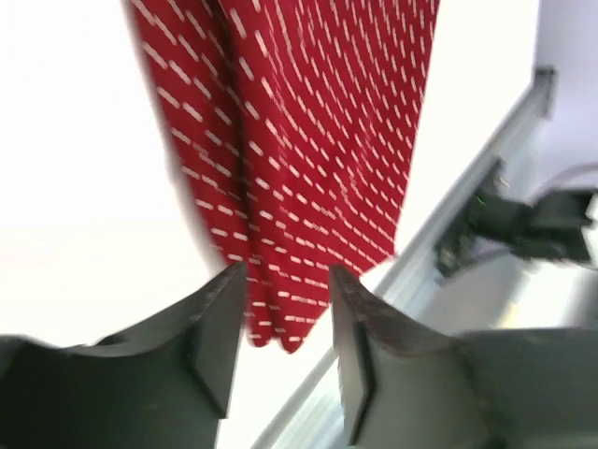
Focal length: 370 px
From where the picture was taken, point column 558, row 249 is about 42.8 centimeters away.
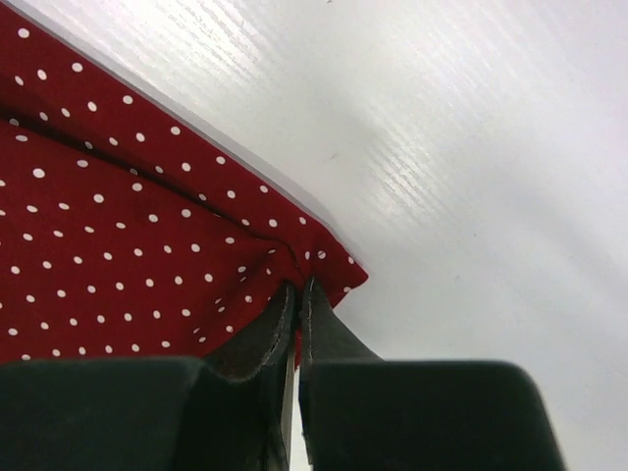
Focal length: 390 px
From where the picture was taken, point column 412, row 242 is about 15.5 centimeters away.
